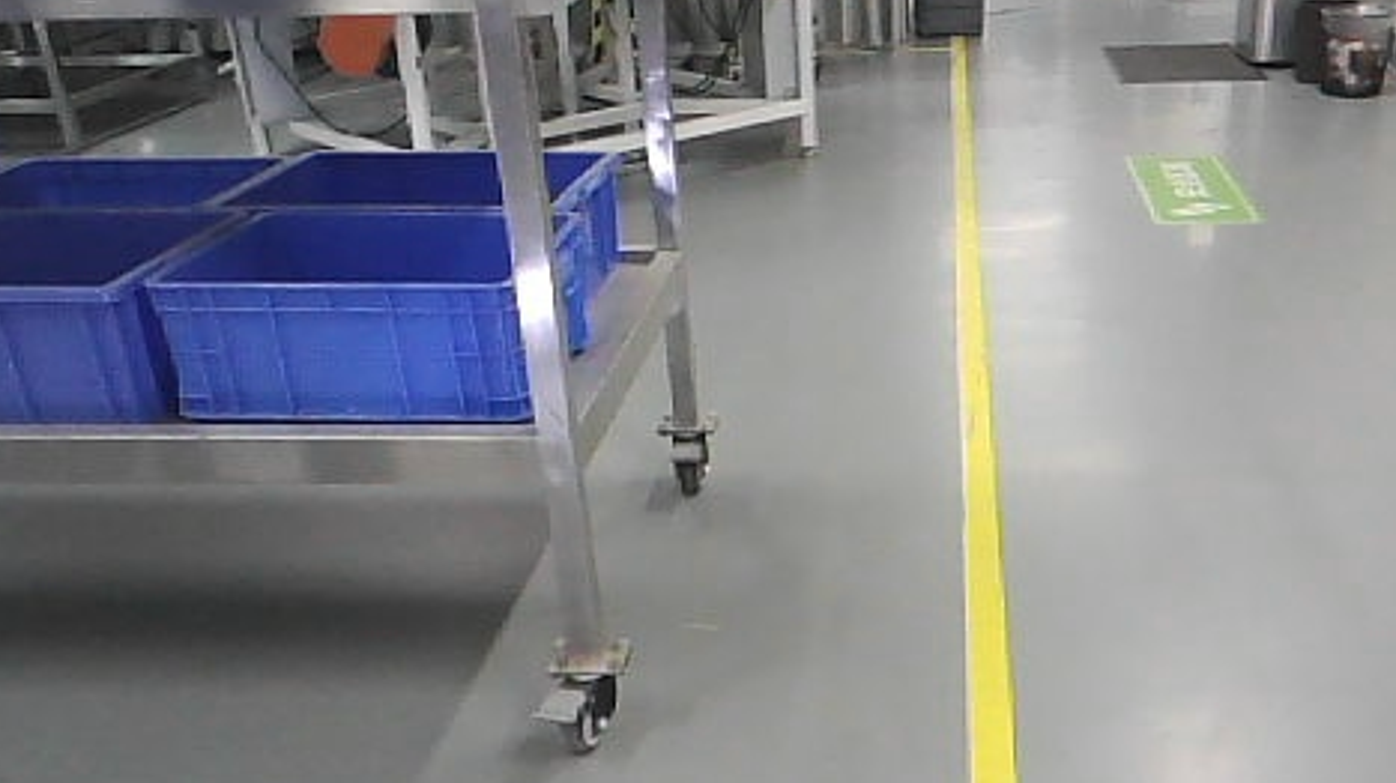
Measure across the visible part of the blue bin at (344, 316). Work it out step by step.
True span ≈ 40.4 cm
Edges: (159, 316), (515, 316)
Apparent span = 515 − 159 = 356 px
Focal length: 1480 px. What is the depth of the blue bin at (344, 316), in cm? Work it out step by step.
Distance = focal length × true span ÷ apparent span = 1480 × 40.4 ÷ 356 = 168.0 cm
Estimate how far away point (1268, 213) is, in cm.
393.9
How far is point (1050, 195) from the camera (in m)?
4.141
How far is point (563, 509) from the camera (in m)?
1.684
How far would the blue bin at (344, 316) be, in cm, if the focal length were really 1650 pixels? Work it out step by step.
Distance = focal length × true span ÷ apparent span = 1650 × 40.4 ÷ 356 = 187.2 cm
